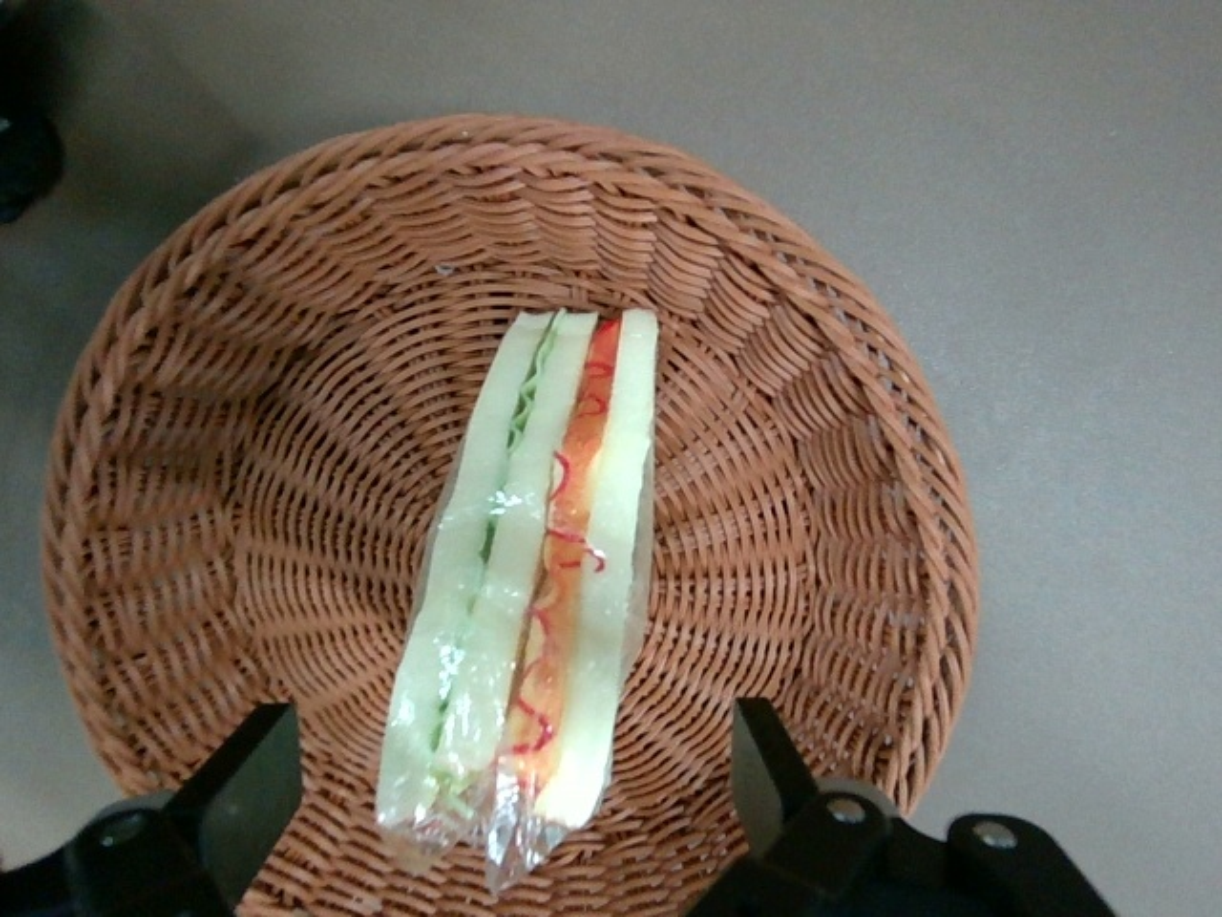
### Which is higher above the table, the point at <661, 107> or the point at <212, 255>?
The point at <212, 255>.

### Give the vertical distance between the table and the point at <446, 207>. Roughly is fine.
0.04m.

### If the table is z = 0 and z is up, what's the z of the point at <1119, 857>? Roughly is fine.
0.00m.

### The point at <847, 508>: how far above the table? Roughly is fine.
0.03m.

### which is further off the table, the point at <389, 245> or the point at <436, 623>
The point at <436, 623>.

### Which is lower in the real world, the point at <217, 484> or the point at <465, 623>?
The point at <217, 484>.

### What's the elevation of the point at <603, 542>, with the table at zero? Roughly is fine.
0.10m.

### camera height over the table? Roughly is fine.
0.27m.

